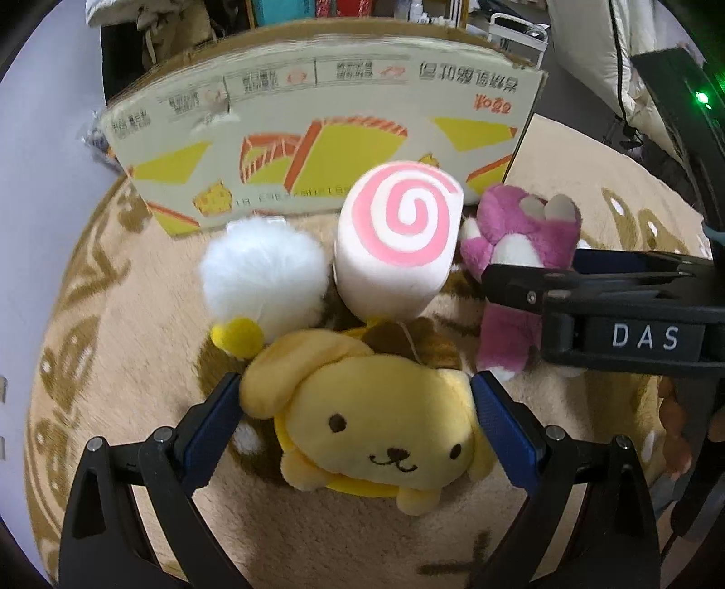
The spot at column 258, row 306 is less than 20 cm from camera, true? Yep.
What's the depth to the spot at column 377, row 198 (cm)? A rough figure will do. 12 cm.
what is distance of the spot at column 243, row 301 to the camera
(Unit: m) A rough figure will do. 0.11 m from the camera.
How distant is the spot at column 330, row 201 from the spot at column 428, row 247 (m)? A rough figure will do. About 0.08 m, straight-line.
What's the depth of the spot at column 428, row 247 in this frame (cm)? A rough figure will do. The spot at column 428, row 247 sits about 11 cm away.
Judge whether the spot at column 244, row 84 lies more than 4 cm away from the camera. Yep.
